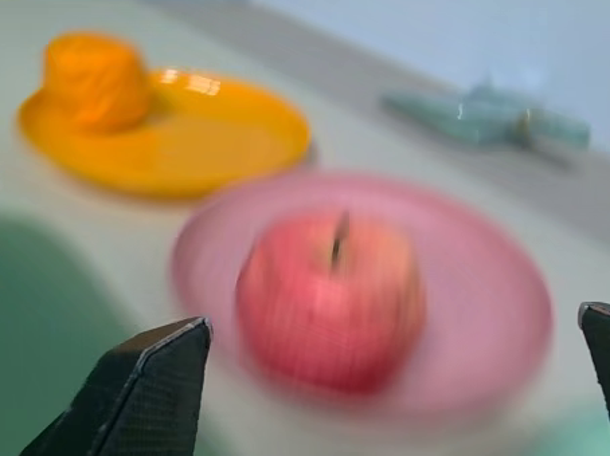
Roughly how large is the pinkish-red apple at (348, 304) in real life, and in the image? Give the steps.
Actual size ≈ 7.5 cm
Edges: (239, 278), (424, 322)
Size in pixels = √((424 − 239)² + (322 − 278)²) = 190 px
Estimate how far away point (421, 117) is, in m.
0.504
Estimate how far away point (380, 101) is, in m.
0.540
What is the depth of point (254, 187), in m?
0.324
